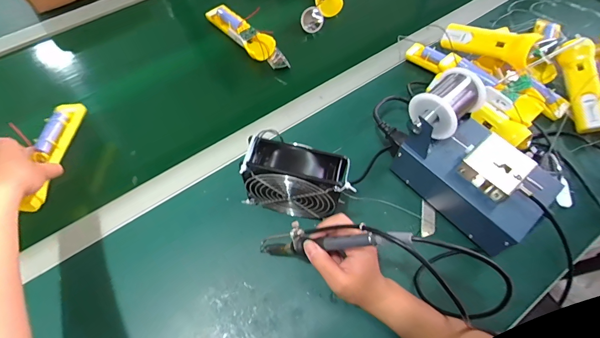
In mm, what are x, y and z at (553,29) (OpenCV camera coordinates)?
(456, -252, 603)

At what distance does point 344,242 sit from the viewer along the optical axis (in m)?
0.345

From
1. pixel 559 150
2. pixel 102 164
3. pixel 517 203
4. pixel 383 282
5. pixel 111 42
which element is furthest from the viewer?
pixel 111 42

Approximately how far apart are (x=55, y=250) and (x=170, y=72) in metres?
0.806

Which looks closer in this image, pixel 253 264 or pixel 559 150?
pixel 253 264

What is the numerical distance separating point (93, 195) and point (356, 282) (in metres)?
0.449

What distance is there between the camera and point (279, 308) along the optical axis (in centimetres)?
41.8

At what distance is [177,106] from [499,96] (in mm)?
995

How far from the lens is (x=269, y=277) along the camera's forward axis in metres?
0.435

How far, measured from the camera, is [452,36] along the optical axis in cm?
60.5

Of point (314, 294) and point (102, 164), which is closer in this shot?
point (314, 294)

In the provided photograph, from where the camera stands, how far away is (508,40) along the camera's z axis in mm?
518

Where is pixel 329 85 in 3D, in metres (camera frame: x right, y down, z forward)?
(0.051, -0.145, 0.584)

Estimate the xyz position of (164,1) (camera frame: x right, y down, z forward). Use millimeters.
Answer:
(-392, -485, 972)

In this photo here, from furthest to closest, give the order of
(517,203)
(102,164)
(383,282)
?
1. (102,164)
2. (517,203)
3. (383,282)

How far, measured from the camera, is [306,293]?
1.395 ft

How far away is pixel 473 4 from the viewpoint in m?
0.890

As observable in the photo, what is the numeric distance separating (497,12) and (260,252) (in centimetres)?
63.9

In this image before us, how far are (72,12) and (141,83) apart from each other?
486mm

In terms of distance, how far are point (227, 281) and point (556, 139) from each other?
1.736 feet

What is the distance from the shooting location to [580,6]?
651mm

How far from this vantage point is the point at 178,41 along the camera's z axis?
1.041m
